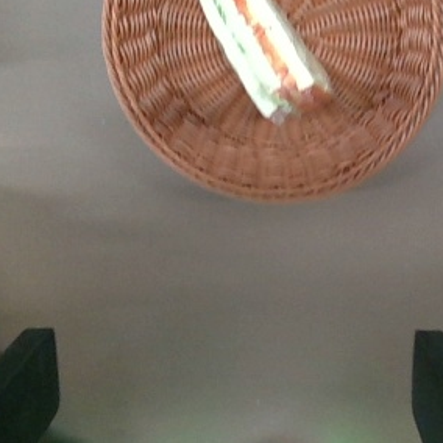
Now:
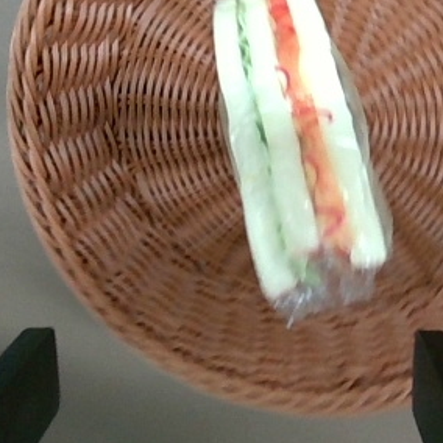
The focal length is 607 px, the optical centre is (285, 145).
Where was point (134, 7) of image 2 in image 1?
[156, 9]
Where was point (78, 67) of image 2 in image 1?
[139, 52]
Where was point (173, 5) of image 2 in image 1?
[176, 1]
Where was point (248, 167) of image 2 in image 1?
[239, 64]
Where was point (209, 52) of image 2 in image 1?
[204, 19]
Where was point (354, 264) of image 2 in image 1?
[300, 88]
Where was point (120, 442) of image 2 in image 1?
[234, 263]
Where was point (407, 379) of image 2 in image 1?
[372, 155]
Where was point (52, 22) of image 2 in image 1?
[119, 32]
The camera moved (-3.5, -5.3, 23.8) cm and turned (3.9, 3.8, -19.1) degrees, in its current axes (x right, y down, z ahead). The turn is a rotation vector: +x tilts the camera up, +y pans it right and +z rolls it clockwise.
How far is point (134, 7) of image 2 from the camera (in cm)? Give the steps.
Match in image 1: (156, 9)
Lens distortion: small
Without the rotation = (156, 9) rotated by (-3.9, -3.8, 19.1) degrees = (161, 8)
Parallax in x = 161 - 134 = 27 px
Pixels from centre = 161 - 285 = -124 px
Depth = (focal length * move right - pixels from centre * move ahead) / parallax = (607 * (-3.5) - (-124) * 23.8) / 27 = (-2124.5 - (-2951.2)) / 27 = 826.7 / 27 = 30.6 cm
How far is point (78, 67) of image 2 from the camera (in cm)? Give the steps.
Match in image 1: (139, 52)
Lens distortion: small
Without the rotation = (139, 52) rotated by (-3.9, -3.8, 19.1) degrees = (130, 43)
Parallax in x = 130 - 78 = 52 px
Pixels from centre = 130 - 285 = -155 px
Depth = (focal length * move right - pixels from centre * move ahead) / parallax = (607 * (-3.5) - (-155) * 23.8) / 52 = (-2124.5 - (-3689)) / 52 = 1564.5 / 52 = 30.1 cm
